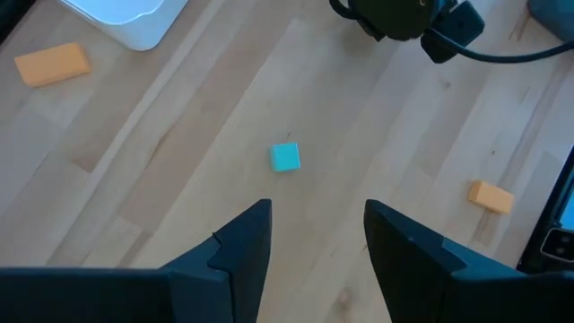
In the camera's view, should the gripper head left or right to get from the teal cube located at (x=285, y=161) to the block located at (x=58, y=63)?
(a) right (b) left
b
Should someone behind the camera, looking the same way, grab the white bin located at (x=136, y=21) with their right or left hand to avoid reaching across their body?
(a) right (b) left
b
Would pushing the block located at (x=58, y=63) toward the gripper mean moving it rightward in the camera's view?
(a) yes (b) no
a
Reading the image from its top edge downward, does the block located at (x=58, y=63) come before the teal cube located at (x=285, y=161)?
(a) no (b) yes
b
